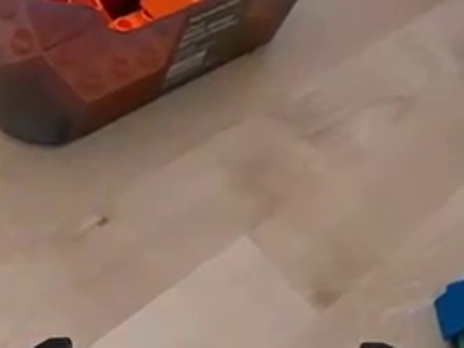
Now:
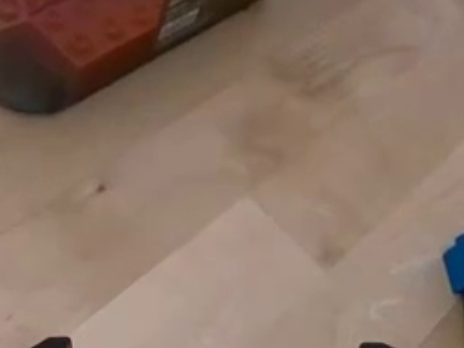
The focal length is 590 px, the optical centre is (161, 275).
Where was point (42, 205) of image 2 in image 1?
[44, 235]
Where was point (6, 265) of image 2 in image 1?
[5, 293]
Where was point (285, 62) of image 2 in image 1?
[287, 106]
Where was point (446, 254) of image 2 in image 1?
[437, 301]
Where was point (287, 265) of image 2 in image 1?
[281, 305]
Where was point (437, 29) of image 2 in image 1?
[435, 81]
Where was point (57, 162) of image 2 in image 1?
[60, 193]
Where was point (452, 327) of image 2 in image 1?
out of view
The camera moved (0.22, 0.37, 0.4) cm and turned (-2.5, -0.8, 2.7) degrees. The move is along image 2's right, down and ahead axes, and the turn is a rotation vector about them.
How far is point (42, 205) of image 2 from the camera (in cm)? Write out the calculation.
In image 1: (44, 235)
Lens distortion: small
With the camera's turn undone = (44, 235) rotated by (2.5, 0.8, -2.7) degrees = (50, 215)
Disparity in y = 215 - 205 = 10 px
Pixels from centre = 215 - 275 = -60 px
Depth = (focal length * move down - pixels from centre * move ahead) / disparity = (590 * 0.37 - (-60) * 0.4) / 10 = (218.3 - (-24)) / 10 = 242.3 / 10 = 24.2 cm
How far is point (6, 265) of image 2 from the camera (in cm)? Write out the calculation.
In image 1: (5, 293)
Lens distortion: small
With the camera's turn undone = (5, 293) rotated by (2.5, 0.8, -2.7) degrees = (14, 274)
Disparity in y = 274 - 265 = 9 px, too small to triangulate
Depth ≈ 22.4 cm
